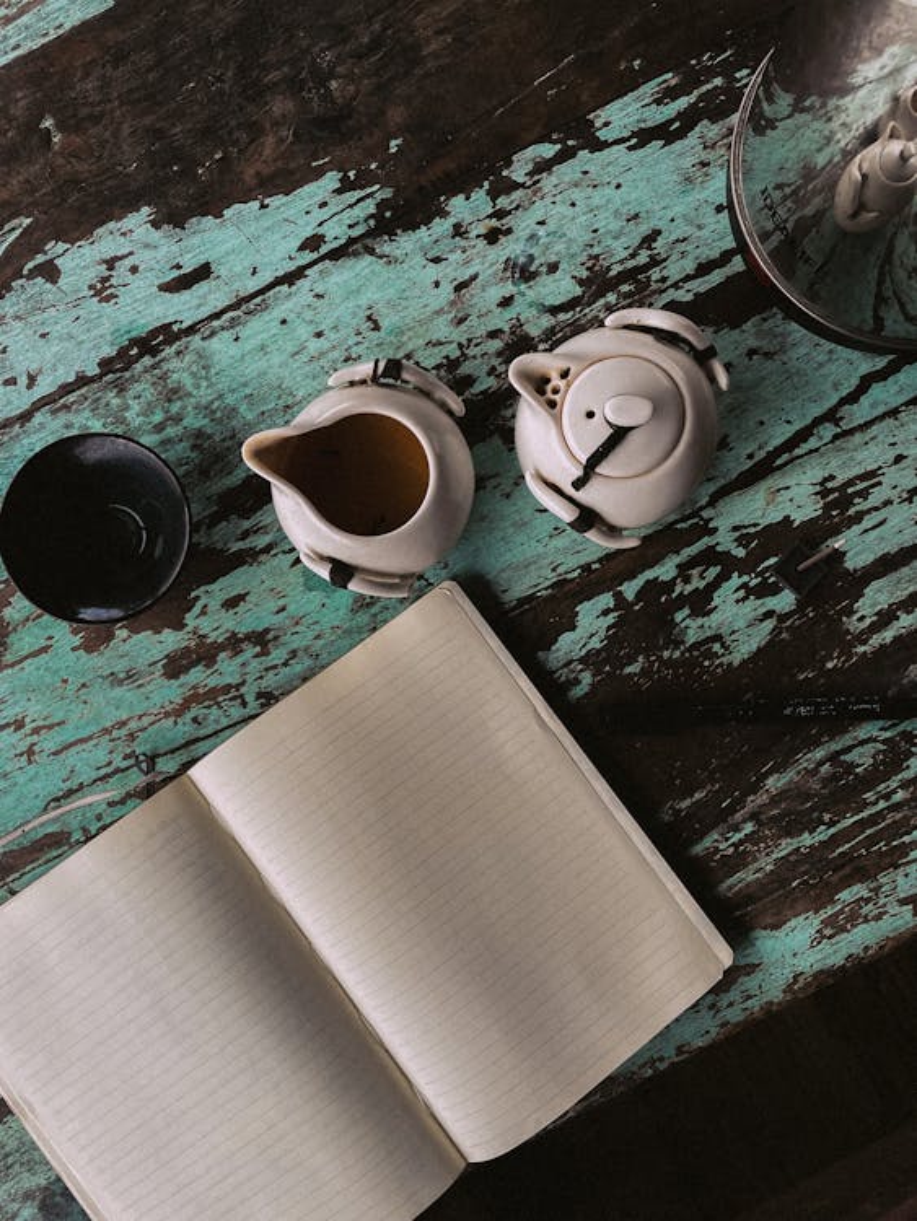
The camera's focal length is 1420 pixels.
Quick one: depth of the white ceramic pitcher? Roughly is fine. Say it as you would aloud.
five hundred ninety-five millimetres
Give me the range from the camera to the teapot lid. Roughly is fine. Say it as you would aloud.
five hundred thirty-four millimetres
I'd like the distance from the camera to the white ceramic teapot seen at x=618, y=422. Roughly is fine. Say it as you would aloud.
five hundred thirty-five millimetres
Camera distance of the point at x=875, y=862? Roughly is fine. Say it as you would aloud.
six hundred twenty-eight millimetres
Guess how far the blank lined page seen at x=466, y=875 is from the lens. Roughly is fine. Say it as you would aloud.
six hundred fourteen millimetres
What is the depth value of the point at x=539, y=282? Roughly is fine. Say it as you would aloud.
six hundred twenty-eight millimetres
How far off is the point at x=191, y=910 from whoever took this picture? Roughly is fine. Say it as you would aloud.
six hundred seven millimetres
